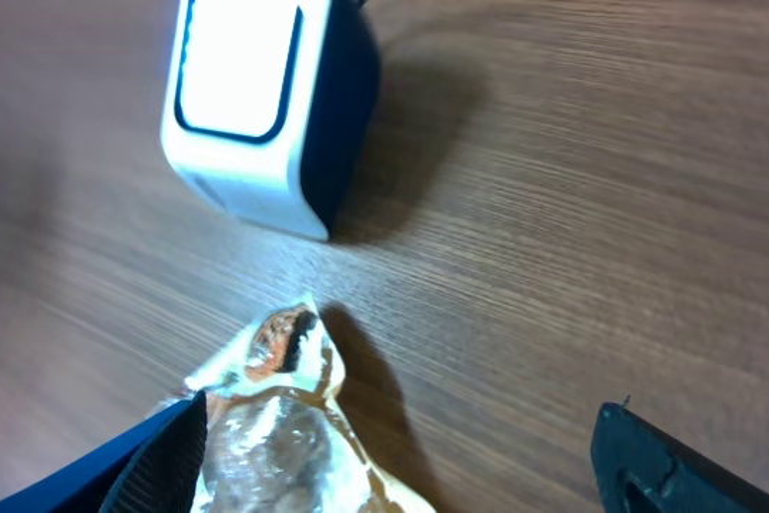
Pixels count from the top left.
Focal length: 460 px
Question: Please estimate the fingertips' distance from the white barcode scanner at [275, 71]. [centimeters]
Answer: Distance is 15.8 centimeters.

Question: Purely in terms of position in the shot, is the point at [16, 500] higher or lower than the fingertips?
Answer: In the shot, the point at [16, 500] appears lower than the fingertips.

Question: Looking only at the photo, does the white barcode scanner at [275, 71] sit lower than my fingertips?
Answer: No.

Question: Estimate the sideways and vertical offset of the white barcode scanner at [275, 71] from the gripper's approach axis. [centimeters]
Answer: Move 5.3 centimeters left and 6.1 centimeters up.

